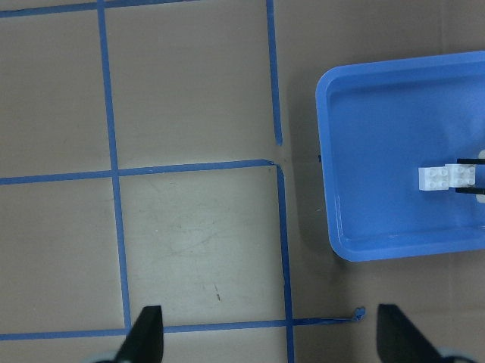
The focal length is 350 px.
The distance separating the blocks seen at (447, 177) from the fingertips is 42.0 centimetres.
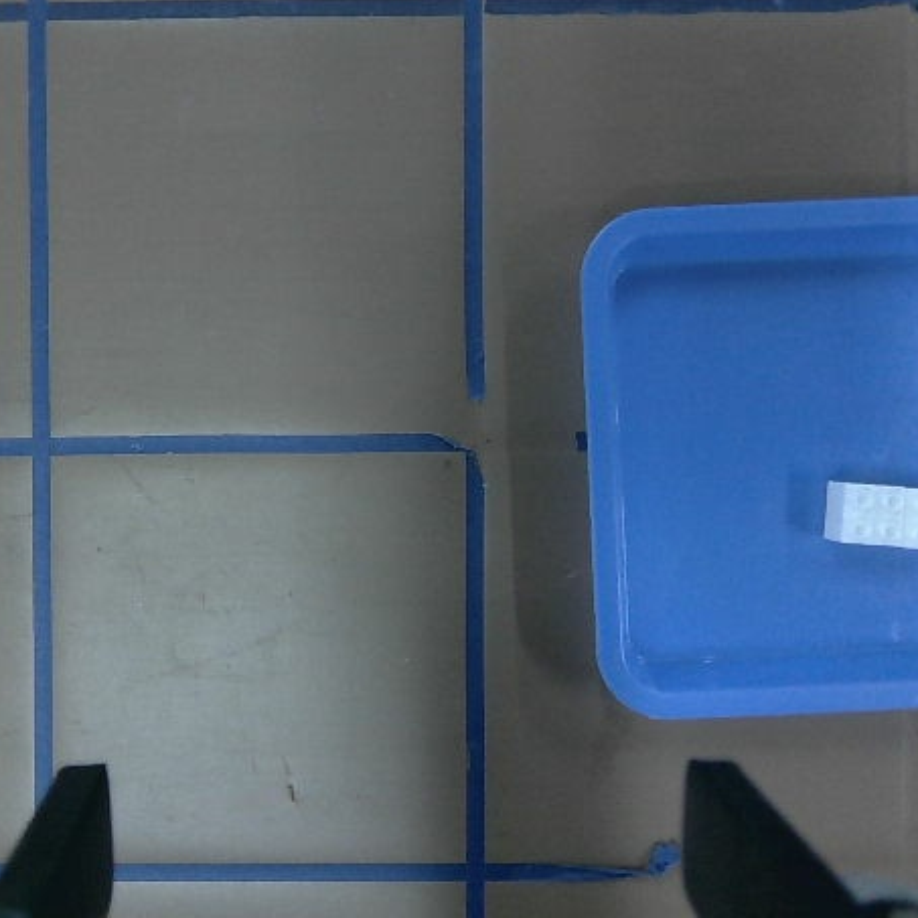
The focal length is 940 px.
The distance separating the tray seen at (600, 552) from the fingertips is 35.0 centimetres.
